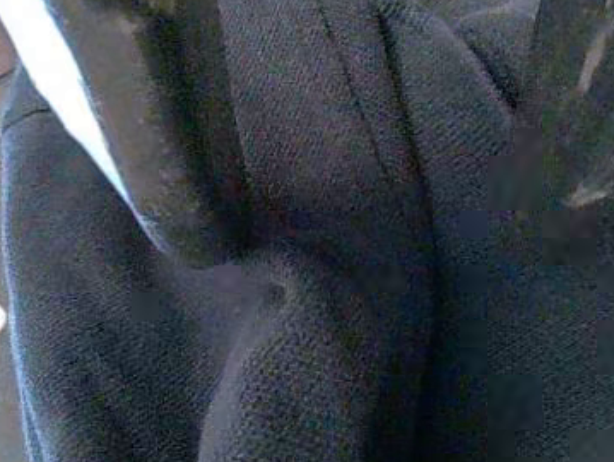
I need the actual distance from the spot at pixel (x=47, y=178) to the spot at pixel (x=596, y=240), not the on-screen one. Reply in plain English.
The estimated distance from the spot at pixel (x=596, y=240) to the spot at pixel (x=47, y=178) is 85 millimeters.
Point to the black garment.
(x=308, y=449)
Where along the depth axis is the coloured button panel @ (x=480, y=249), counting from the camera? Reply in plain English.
No coloured button panel in view, so I can't say.
